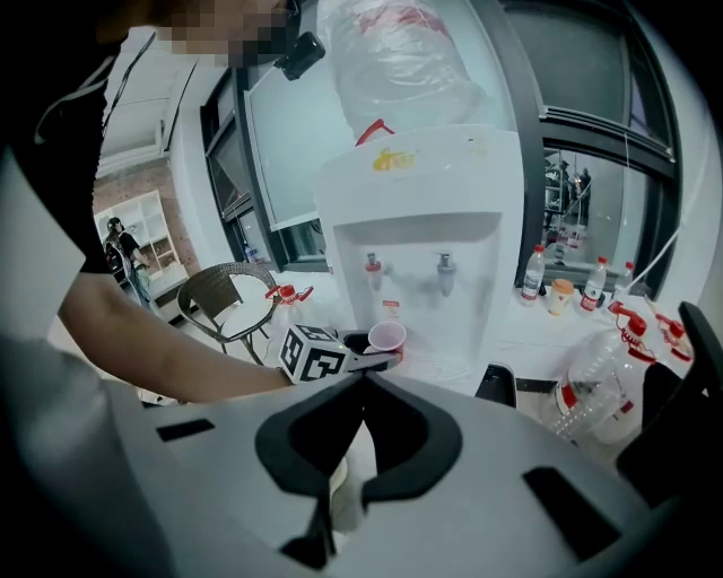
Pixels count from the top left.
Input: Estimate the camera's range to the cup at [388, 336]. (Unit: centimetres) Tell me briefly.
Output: 34.4 cm, roughly.
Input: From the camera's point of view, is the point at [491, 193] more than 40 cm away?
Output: nope
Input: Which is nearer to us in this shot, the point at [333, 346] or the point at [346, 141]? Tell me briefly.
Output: The point at [333, 346] is nearer.
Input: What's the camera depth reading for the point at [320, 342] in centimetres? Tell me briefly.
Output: 21.1 cm or so.
